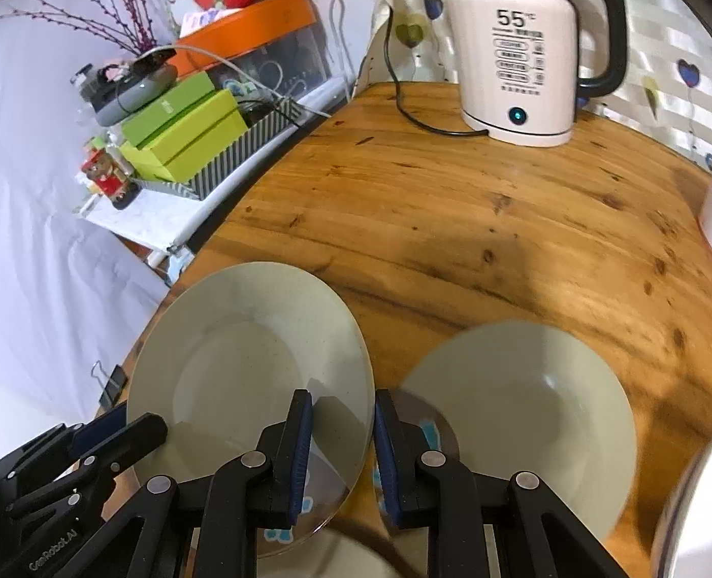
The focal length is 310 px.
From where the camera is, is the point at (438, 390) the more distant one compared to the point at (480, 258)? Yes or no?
No
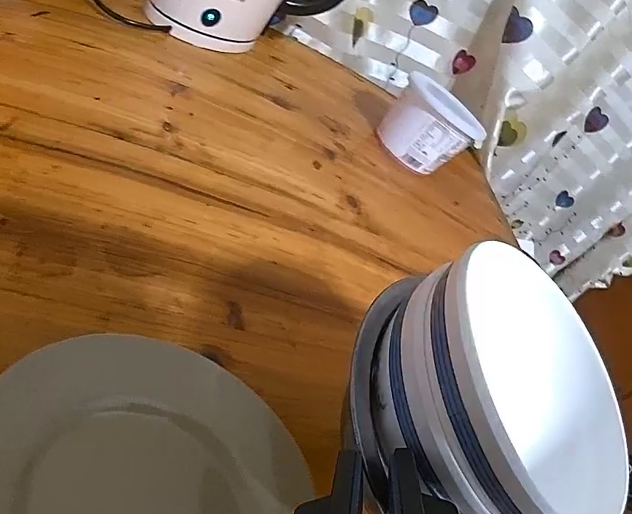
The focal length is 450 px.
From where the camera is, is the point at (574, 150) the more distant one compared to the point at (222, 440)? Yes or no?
Yes
